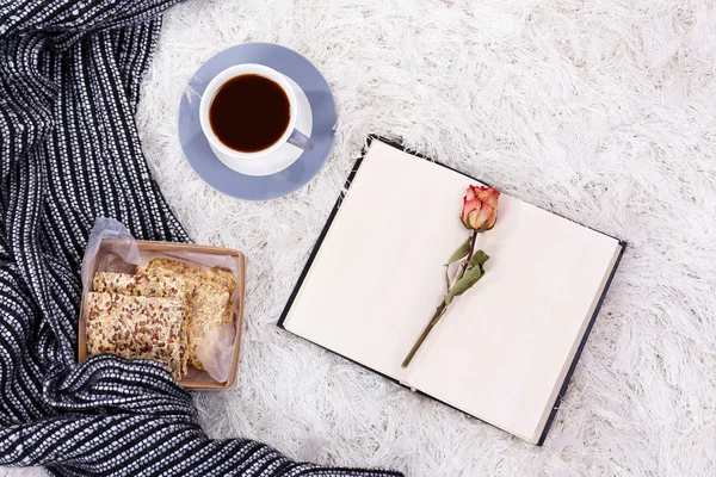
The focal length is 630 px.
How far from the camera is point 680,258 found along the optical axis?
2.80ft

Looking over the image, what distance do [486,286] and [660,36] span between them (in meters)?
0.41

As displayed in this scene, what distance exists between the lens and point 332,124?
840 millimetres

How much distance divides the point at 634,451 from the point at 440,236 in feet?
1.28

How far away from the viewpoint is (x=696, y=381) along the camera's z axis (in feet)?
2.79

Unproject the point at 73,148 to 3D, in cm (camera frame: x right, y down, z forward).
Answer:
(-39, -12, 86)

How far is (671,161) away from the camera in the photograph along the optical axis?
855 millimetres

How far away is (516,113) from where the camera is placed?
0.86 meters

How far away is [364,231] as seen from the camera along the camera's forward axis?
2.79 ft

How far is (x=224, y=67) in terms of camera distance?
0.85m

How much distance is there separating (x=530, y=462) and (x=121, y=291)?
58cm

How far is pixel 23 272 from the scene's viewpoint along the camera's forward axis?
0.80 m

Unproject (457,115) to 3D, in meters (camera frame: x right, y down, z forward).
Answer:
(0.14, -0.17, 0.86)

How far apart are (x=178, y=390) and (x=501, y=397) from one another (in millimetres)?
419

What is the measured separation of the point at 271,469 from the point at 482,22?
2.14 feet

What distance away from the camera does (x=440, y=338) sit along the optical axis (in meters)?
0.84

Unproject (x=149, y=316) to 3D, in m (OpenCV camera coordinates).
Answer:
(-0.26, 0.10, 0.78)

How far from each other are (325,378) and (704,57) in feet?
2.21
